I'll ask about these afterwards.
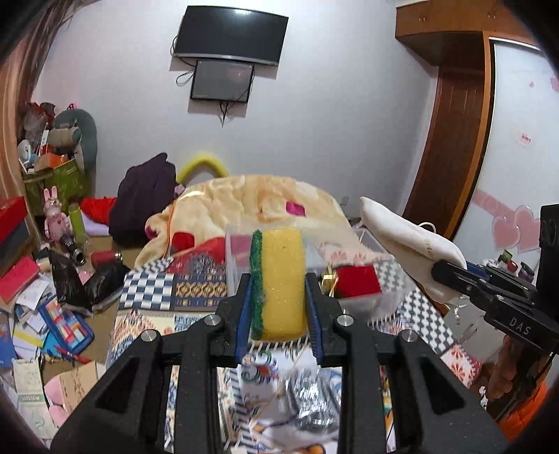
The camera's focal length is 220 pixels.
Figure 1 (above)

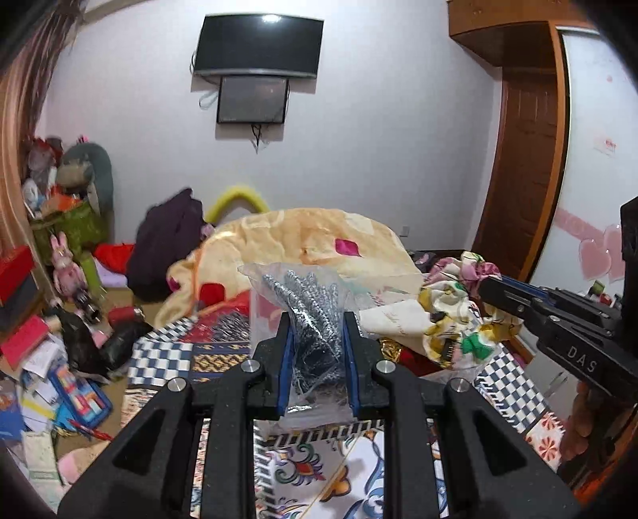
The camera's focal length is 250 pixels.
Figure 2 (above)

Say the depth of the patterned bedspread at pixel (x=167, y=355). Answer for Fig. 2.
0.245 meters or so.
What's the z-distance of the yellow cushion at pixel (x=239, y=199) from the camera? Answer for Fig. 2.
Estimated at 1.454 meters.
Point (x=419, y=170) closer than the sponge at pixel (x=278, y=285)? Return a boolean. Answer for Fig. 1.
false
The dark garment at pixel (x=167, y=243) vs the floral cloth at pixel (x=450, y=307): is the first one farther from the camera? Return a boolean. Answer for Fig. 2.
true
